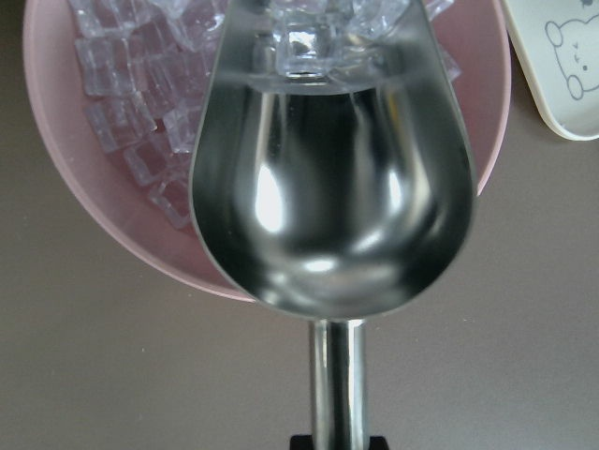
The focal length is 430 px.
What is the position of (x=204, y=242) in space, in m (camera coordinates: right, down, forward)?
(-0.030, 0.006, 0.137)

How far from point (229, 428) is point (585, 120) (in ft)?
1.042

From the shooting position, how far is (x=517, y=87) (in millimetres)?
301

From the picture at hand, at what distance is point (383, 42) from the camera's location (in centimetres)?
14.9

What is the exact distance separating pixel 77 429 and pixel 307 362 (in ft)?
0.450

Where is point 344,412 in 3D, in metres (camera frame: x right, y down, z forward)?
(0.011, 0.046, 0.106)

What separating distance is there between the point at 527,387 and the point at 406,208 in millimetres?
236

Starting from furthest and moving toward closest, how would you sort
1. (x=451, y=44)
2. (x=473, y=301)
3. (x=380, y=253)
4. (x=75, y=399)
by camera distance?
(x=473, y=301), (x=75, y=399), (x=451, y=44), (x=380, y=253)

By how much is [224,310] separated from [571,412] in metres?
0.258

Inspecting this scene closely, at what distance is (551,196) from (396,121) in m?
0.218

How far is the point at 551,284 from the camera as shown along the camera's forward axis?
30.5 centimetres

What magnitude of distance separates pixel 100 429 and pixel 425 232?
0.729 ft

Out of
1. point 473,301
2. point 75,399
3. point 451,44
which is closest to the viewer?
point 451,44

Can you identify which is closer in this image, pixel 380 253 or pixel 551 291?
pixel 380 253

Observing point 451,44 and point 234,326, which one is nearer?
point 451,44

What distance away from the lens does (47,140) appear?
0.506 ft

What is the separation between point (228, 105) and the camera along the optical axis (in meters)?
0.147

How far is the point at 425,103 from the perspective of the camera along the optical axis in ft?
0.471

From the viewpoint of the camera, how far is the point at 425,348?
0.286m

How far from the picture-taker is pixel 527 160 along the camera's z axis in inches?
11.90

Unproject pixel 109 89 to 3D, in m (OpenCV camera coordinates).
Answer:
(-0.087, -0.061, 0.197)

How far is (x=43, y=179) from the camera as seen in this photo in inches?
9.59
